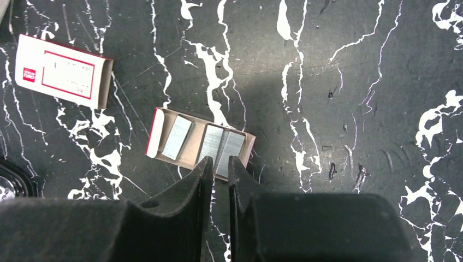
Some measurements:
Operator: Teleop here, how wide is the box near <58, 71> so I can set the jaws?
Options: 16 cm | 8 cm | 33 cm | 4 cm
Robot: 4 cm
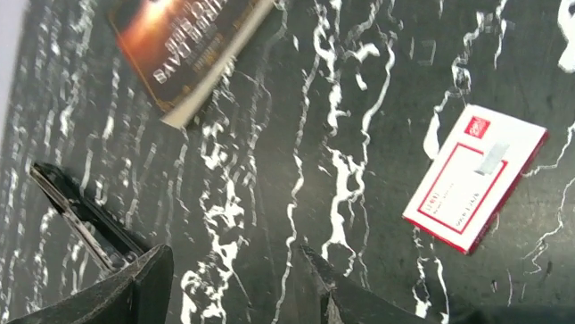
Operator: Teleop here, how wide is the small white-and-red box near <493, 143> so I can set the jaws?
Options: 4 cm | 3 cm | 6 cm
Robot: 4 cm
